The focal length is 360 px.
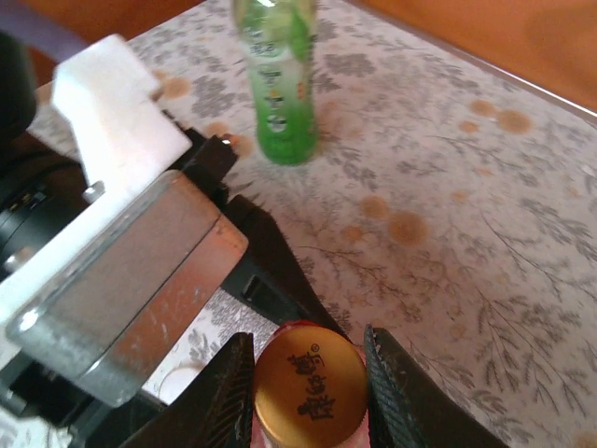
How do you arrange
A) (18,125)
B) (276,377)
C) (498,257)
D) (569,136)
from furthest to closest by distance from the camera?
1. (569,136)
2. (498,257)
3. (18,125)
4. (276,377)

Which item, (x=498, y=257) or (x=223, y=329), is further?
(x=498, y=257)

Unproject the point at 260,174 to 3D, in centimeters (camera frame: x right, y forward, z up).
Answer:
(-4.4, 40.6, 5.9)

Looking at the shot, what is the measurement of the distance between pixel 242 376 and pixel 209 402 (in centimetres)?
1.4

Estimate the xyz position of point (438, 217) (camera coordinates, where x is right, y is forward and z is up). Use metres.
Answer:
(0.140, 0.365, 0.010)

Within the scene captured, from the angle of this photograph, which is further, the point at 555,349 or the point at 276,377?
the point at 555,349

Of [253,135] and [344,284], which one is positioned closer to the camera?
[344,284]

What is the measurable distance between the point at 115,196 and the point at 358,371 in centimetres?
6.4

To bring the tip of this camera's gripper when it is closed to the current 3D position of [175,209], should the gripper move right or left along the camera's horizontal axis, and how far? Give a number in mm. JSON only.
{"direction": "left", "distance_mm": 26}

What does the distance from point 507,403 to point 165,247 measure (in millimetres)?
310

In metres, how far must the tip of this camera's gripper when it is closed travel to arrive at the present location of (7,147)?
0.127

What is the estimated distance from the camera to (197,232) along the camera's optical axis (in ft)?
0.234

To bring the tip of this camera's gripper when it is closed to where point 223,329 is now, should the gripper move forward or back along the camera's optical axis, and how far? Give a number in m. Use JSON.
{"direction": "forward", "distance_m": 0.223}

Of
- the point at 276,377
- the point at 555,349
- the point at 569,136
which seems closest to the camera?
the point at 276,377

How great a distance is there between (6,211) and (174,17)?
0.607 meters

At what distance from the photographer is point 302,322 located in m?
0.149

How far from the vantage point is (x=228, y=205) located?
5.60 inches

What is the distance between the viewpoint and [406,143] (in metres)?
0.418

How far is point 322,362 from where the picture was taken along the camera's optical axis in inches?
3.28

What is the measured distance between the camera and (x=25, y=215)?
0.126 metres

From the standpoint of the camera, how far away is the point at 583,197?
369 mm

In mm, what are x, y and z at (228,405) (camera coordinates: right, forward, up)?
(-13, 65, -32)

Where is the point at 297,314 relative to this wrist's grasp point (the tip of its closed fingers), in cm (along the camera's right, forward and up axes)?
(-0.3, 5.4, -0.4)

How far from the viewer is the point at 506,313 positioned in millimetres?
313

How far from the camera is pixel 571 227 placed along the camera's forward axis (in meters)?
0.353

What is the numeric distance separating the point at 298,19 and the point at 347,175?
171mm

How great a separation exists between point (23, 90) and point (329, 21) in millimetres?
527
